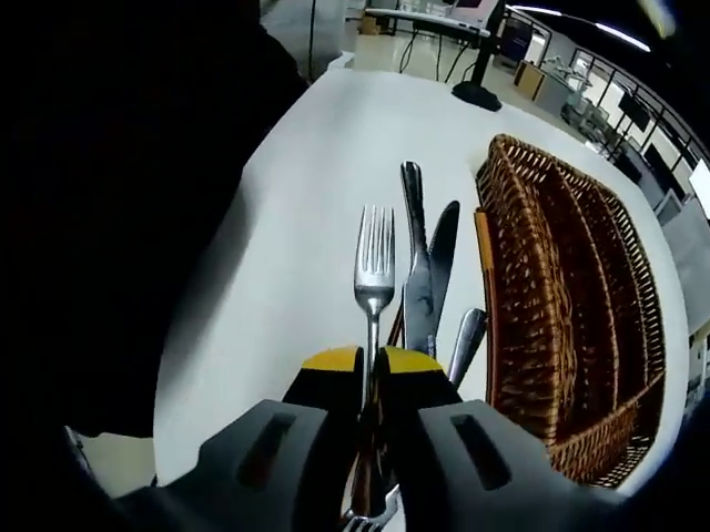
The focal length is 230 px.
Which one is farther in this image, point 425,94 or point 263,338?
point 425,94

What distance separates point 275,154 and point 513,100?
445.6 centimetres

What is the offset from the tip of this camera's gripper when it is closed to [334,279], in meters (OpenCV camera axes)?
(-0.032, -0.035, 0.022)

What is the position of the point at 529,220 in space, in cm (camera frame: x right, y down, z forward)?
(10.5, -1.8, 12.5)

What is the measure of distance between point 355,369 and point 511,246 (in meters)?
0.129

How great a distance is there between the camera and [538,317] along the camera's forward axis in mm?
100

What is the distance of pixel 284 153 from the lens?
0.712 feet

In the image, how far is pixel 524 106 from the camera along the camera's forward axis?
9.229 ft

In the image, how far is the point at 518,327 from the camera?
0.115m

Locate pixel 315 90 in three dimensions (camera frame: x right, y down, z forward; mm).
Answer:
(-83, -256, 316)

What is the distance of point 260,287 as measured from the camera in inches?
5.58

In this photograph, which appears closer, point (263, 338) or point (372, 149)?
point (263, 338)

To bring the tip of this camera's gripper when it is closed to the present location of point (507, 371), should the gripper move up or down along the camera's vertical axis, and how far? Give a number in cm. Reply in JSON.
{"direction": "down", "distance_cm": 2.1}

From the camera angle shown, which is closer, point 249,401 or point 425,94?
point 249,401

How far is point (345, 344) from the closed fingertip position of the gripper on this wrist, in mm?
24

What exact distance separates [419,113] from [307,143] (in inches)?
6.74

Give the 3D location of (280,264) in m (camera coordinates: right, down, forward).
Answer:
(-0.059, 0.011, 0.152)

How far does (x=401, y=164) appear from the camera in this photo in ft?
0.717

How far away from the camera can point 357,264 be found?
154mm

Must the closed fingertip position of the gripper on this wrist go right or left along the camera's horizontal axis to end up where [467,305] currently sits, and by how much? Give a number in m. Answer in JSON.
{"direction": "right", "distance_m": 0.057}

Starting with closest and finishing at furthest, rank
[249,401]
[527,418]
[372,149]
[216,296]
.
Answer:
1. [527,418]
2. [249,401]
3. [216,296]
4. [372,149]

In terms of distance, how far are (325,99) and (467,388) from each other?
376 mm

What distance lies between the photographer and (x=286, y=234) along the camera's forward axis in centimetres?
16.5

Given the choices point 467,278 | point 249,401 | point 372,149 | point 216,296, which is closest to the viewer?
point 249,401

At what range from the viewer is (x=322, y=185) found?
0.638ft

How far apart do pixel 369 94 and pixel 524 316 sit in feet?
1.170
